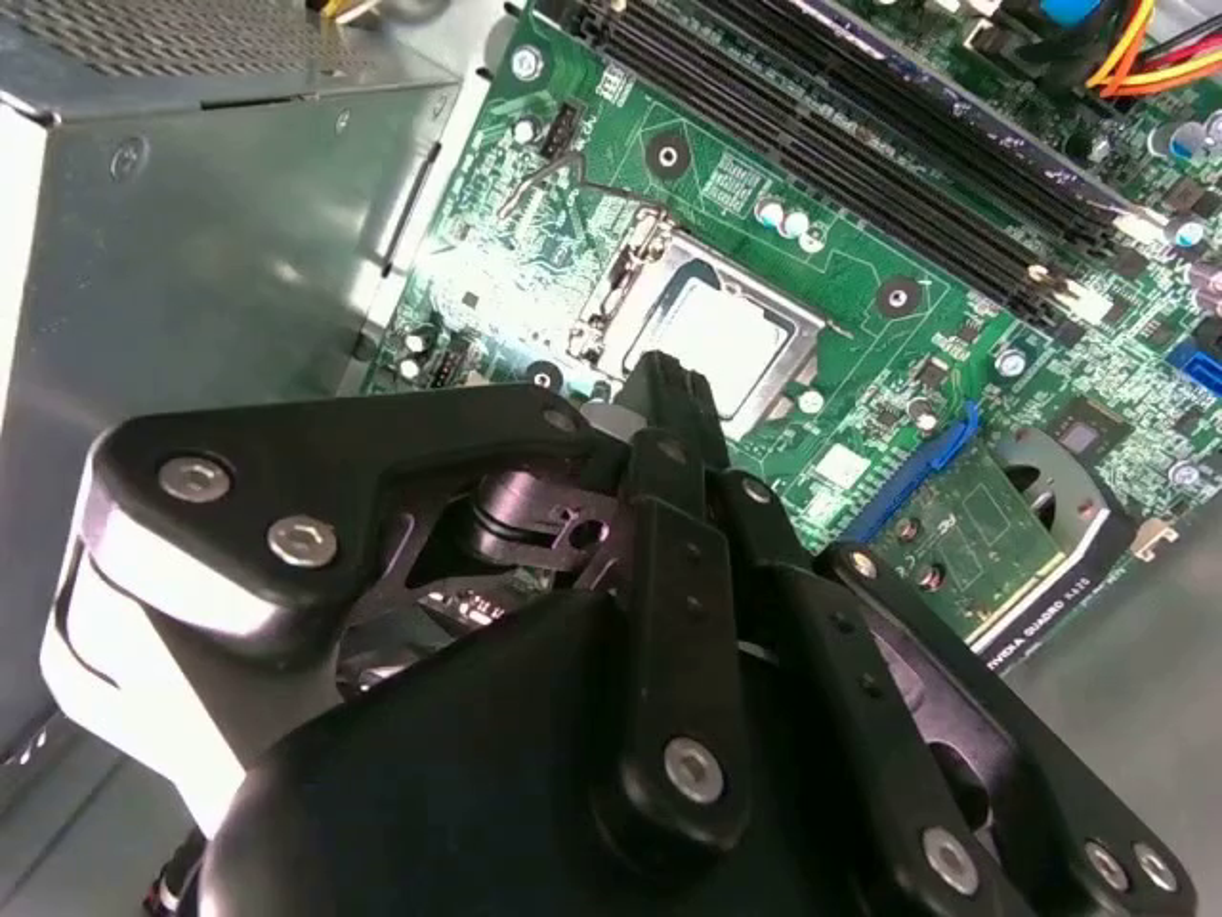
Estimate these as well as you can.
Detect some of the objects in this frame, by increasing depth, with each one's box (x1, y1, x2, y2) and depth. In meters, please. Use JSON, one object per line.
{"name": "silver metal box", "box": [0, 0, 458, 751], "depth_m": 0.110}
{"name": "green motherboard", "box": [365, 0, 1222, 644], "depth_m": 0.211}

